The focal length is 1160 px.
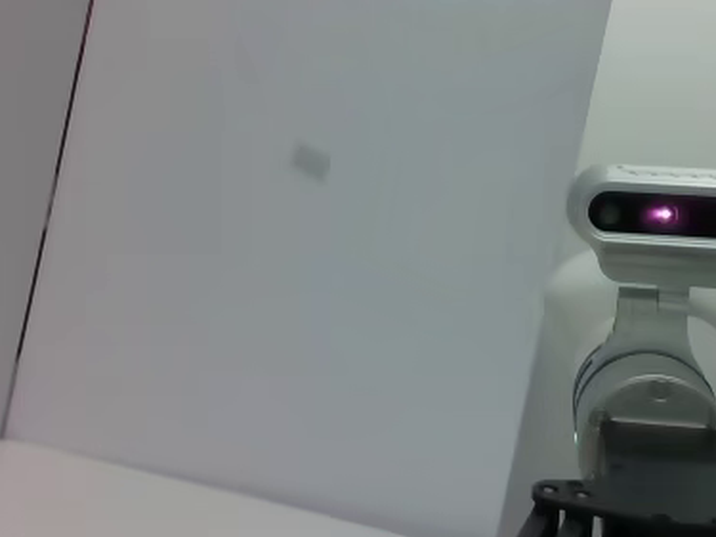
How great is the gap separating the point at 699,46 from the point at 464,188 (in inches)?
26.97

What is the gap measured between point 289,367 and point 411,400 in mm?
99

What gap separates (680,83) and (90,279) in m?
0.832

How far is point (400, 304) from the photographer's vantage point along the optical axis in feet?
2.956

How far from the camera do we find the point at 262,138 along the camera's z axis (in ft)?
3.002

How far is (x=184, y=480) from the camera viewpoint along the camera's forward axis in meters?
0.930

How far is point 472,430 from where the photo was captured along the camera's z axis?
35.26 inches

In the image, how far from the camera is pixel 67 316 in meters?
0.945

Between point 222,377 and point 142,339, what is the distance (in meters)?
0.071

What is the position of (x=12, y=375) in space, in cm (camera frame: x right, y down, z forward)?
(-27.1, 8.4, 94.9)

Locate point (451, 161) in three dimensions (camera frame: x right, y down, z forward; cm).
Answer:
(7.2, -8.3, 89.0)

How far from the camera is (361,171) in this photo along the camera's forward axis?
0.903 m

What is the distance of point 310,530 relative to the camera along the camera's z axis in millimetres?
864

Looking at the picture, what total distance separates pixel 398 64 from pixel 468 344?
22.4cm

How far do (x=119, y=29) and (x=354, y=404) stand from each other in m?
0.348

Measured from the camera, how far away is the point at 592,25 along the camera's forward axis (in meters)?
0.872

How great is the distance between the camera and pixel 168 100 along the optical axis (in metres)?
0.927

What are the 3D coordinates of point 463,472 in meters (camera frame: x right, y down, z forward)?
(0.081, 0.157, 0.898)
